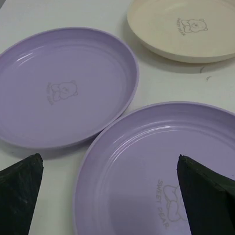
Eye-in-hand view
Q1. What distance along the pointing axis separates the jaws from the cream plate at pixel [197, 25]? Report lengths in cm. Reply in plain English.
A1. Measured along the approach axis, the fingertips are short of the cream plate at pixel [197, 25] by 26.3 centimetres.

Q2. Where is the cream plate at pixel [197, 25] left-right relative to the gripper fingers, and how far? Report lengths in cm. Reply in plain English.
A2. The lateral shift required before the jaws line up with the cream plate at pixel [197, 25] is 12.5 centimetres to the right.

